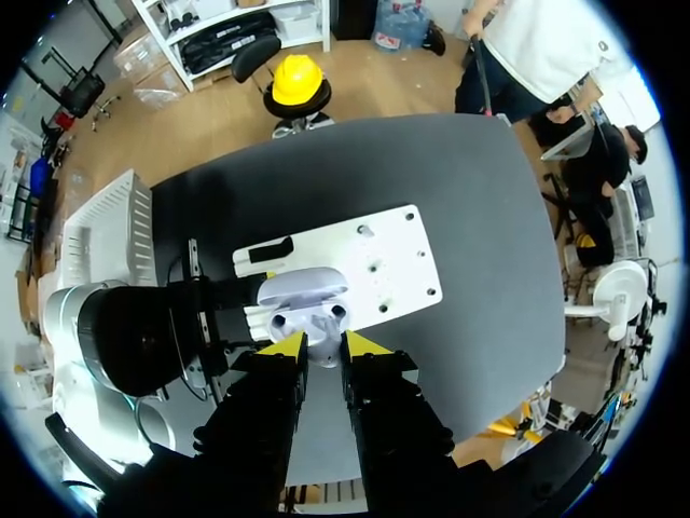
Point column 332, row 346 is 22.4 centimetres above the table.
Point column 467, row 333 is 0.0 centimetres above the table.
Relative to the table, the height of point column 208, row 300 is 18.4 centimetres.
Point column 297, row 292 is 21.8 centimetres above the table.
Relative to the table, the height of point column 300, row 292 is 21.7 centimetres.
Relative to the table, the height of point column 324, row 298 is 21.7 centimetres.
